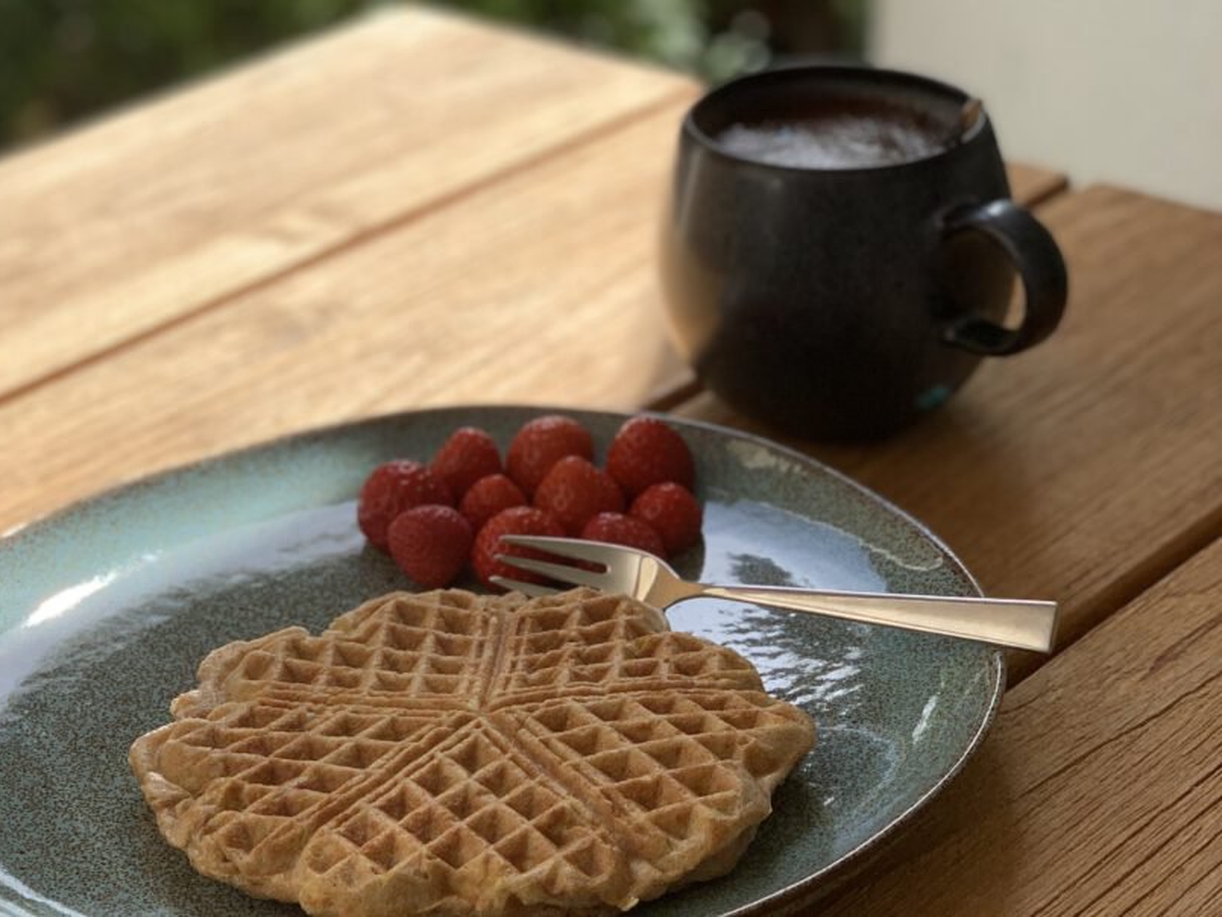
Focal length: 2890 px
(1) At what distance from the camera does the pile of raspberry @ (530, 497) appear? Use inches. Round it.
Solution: 32
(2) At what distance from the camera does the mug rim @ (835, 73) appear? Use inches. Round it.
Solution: 33
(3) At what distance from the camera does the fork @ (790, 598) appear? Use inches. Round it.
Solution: 29
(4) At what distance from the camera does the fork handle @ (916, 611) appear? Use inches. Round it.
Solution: 28
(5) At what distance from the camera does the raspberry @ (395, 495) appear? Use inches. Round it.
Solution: 31
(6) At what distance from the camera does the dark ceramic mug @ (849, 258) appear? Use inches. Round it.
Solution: 32
